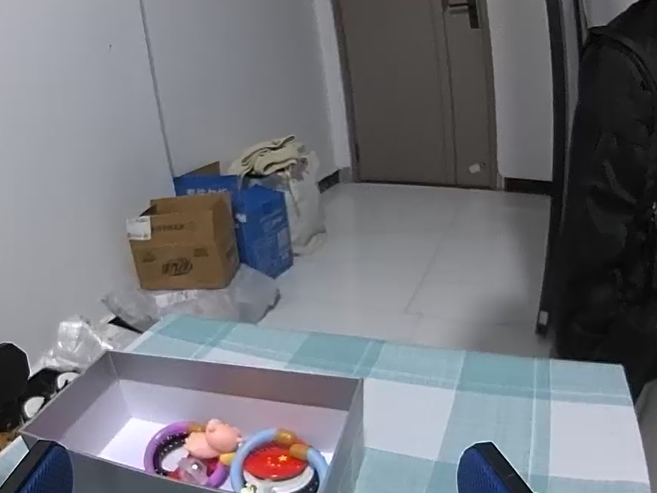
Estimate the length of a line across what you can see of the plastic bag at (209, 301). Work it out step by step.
Real size ~ 45.0 cm
Endpoints: (122, 319), (277, 288)
Size in pixels = sqrt((277 - 122)**2 + (319 - 288)**2) = 158 px
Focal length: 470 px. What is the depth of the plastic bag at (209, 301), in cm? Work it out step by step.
Distance from the camera = focal length * real size / size in pixels = 470 * 45.0 / 158 = 133.9 cm
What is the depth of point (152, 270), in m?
1.257
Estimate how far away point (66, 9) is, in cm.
95.5
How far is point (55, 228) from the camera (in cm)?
109.5
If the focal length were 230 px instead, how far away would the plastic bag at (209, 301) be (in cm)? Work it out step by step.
Distance from the camera = focal length * real size / size in pixels = 230 * 45.0 / 158 = 65.5 cm
